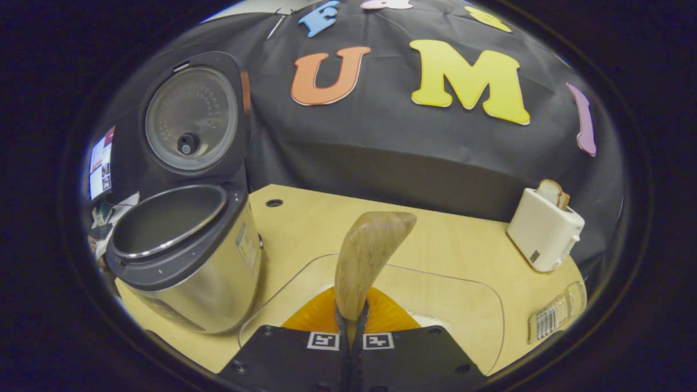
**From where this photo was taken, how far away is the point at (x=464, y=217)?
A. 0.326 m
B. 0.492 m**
B

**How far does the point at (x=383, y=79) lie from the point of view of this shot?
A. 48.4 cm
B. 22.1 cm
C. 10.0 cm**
A

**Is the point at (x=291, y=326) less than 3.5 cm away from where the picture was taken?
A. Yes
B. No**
B

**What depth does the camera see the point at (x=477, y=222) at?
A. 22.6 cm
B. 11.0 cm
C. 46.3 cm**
C

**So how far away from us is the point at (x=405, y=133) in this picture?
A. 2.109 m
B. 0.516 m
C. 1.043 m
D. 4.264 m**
B

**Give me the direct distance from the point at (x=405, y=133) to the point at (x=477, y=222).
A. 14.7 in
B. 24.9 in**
A

